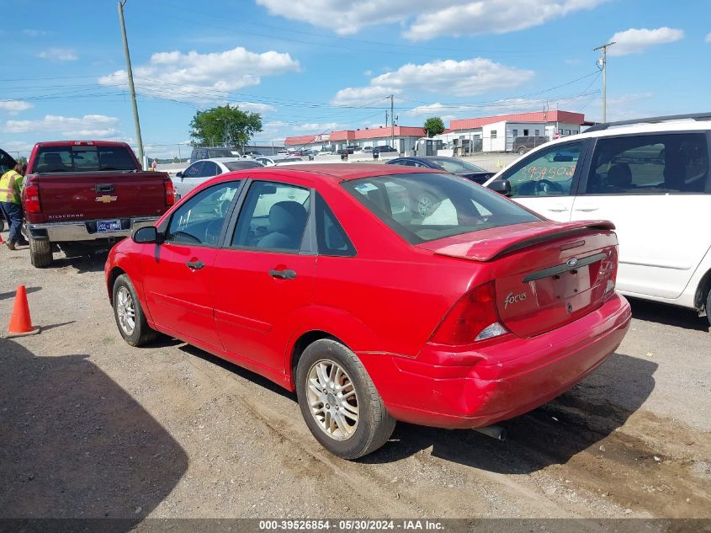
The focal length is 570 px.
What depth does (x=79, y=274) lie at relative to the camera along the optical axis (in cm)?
949

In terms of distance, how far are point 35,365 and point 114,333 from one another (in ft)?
3.18

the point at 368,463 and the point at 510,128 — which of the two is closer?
the point at 368,463

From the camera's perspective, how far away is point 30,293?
321 inches

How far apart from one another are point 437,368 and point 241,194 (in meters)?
2.10

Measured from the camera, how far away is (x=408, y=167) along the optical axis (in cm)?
410

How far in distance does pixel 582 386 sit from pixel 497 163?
36.1 metres

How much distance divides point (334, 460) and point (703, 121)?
4515 mm

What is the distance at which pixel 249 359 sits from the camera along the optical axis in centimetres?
396

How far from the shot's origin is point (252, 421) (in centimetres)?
394

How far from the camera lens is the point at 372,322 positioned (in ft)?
9.69

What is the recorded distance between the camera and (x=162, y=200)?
9.51 m

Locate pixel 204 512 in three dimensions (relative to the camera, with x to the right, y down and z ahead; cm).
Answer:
(-78, 127, 296)

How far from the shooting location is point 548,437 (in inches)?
140

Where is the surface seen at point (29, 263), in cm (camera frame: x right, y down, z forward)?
(-610, -5, 1068)

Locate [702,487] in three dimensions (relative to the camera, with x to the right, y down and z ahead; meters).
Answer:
(1.79, 1.14, 2.95)

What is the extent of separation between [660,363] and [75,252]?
408 inches

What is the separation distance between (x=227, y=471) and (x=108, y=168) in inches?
348

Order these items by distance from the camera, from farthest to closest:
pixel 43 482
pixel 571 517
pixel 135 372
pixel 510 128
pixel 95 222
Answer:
pixel 510 128 → pixel 95 222 → pixel 135 372 → pixel 43 482 → pixel 571 517

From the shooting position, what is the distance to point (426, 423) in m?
2.89

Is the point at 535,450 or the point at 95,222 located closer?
the point at 535,450

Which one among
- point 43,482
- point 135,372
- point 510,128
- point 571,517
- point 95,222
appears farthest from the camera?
point 510,128
